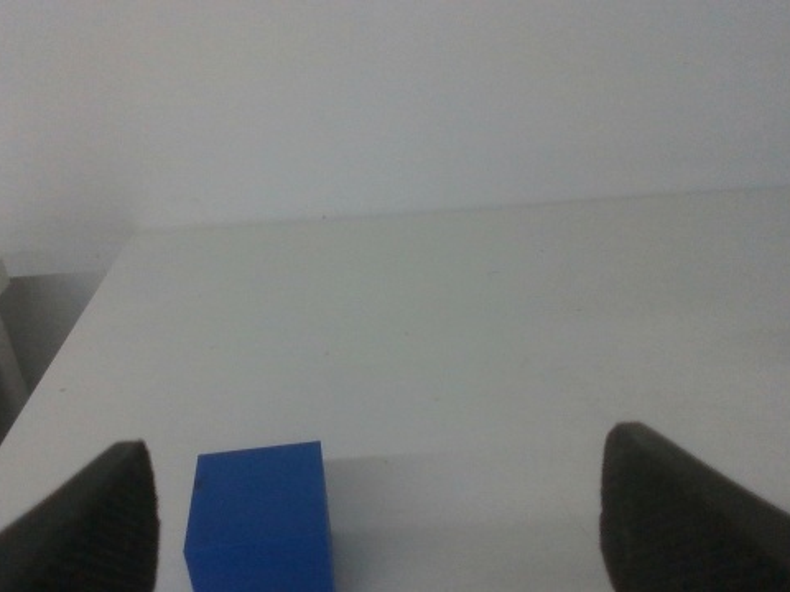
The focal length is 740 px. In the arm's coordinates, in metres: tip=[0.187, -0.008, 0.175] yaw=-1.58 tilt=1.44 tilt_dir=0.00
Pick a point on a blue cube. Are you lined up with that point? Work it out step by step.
Blue cube: pixel (259, 518)
Where the gripper would land if lowered straight down: below the picture
Offset right in the picture: about -0.048 m
Offset up in the picture: about 0.116 m
Picture right, in the arm's axes = (cos(yaw), sin(yaw)) = (cos(-1.58), sin(-1.58)) = (-0.009, -1.000)
Picture up, in the arm's axes = (-sin(yaw), cos(yaw)) = (1.000, -0.009)
Move = offset right * picture right + offset up * picture up = -0.048 * (-0.009, -1.000) + 0.116 * (1.000, -0.009) = (0.116, 0.047) m
Target = tip + move = (0.187, -0.008) + (0.116, 0.047) = (0.303, 0.039) m
Distance to move = sqrt(0.116^2 + 0.047^2) = 0.125 m
Lined up (within 0.02 m)? 0.125 >= 0.02, so no
